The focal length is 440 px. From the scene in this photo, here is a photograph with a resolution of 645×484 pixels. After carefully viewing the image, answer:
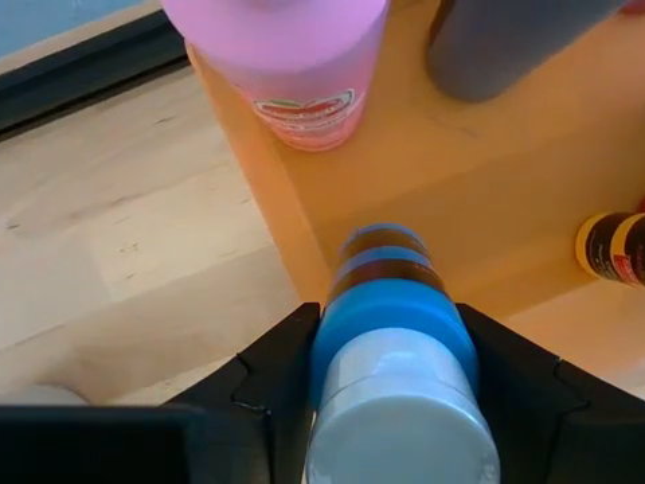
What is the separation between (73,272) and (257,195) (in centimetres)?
10.5

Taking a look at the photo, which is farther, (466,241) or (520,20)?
(466,241)

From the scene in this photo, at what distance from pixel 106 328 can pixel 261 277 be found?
0.09m

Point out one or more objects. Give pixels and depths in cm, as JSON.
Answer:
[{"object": "blue white-capped pot", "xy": [394, 363], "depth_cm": 6.7}, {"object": "orange tray", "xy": [499, 202], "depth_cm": 21.9}]

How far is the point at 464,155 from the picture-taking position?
218 millimetres

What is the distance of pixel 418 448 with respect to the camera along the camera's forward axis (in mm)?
60

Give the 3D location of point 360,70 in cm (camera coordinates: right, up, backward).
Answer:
(1.0, 4.3, -10.9)

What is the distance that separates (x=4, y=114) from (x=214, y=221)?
0.11 m

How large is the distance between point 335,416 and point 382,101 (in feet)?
0.61

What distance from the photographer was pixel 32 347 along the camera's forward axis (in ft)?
0.77

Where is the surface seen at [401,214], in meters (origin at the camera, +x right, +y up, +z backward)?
(0.040, 0.014, -0.222)

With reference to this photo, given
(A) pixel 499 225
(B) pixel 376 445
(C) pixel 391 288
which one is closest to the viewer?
(B) pixel 376 445

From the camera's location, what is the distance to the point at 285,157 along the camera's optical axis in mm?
222

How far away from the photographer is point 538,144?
0.708 ft

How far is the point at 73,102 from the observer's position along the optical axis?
0.720 ft

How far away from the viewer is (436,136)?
21.8 cm

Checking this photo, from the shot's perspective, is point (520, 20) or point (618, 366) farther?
point (618, 366)

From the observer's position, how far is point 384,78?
0.22 m
